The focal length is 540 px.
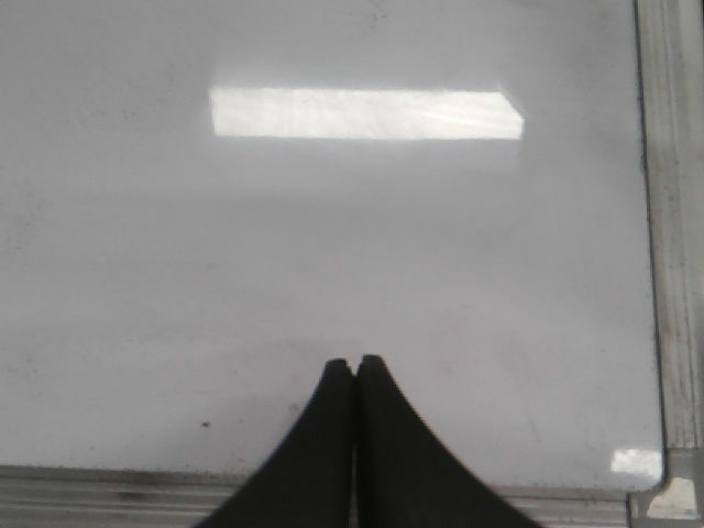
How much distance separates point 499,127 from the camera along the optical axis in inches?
6.34

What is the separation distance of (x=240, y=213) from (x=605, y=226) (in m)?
0.10

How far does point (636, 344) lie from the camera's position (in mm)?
149

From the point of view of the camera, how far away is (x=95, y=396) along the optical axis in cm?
14.0

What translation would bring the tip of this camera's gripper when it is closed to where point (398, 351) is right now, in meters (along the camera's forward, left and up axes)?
(0.029, -0.011, 0.005)

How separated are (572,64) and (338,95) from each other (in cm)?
7.2

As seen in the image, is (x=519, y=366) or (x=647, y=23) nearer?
(x=519, y=366)

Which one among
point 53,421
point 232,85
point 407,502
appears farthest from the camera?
point 232,85

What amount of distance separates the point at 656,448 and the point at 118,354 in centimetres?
14.4

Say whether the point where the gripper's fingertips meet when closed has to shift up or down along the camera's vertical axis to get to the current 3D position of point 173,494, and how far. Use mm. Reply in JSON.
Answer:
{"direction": "down", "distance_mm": 28}

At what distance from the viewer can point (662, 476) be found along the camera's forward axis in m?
0.14

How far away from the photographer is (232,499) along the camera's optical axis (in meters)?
0.07

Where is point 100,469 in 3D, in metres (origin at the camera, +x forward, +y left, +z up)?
(0.136, 0.064, -0.054)

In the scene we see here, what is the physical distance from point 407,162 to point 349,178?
0.02 m

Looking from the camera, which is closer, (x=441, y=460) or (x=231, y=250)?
(x=441, y=460)

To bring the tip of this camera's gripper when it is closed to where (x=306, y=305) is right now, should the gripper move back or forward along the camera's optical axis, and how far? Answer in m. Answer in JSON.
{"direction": "forward", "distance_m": 0.031}

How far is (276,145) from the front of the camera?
157mm

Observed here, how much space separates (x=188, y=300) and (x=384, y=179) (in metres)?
0.06

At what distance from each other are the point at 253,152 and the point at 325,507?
0.368ft

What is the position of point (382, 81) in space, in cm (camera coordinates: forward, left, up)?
(16.2, -0.8, 5.1)

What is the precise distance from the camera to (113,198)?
151 millimetres

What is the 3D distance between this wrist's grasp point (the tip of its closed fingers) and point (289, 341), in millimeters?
35

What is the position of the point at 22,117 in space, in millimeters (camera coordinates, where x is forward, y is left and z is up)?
(154, 95, 39)

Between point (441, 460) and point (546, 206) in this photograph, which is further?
point (546, 206)

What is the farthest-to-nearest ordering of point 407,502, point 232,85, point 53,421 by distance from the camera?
1. point 232,85
2. point 53,421
3. point 407,502

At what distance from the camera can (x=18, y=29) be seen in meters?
0.16

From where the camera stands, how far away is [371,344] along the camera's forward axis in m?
0.15
